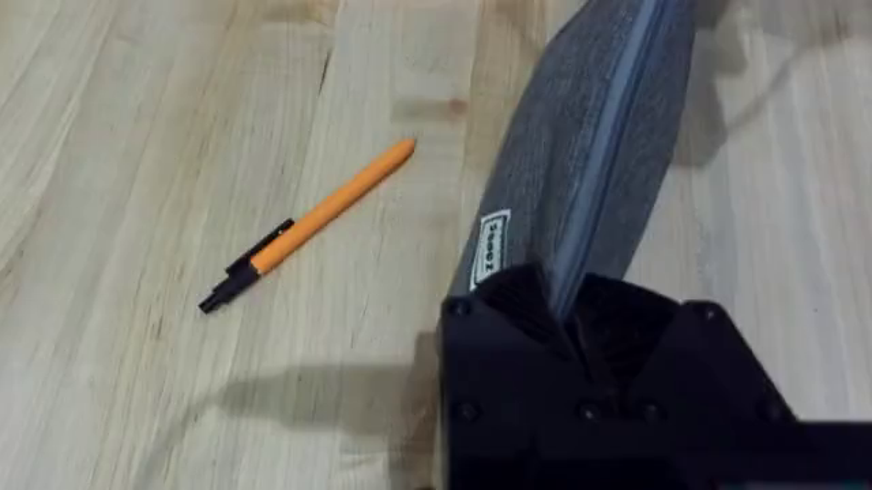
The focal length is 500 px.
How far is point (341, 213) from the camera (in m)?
0.278
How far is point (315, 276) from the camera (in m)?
0.266
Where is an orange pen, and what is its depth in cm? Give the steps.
Position in the image: (279, 244)
Edge pixels: (200, 308), (410, 139)
Size in pixels = sqrt((410 - 200)^2 + (308 - 139)^2) = 270 px
True size: about 14.5 cm
Distance from the camera = focal length * true size / size in pixels = 500 * 14.5 / 270 = 26.9 cm
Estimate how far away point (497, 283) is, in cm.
16.3
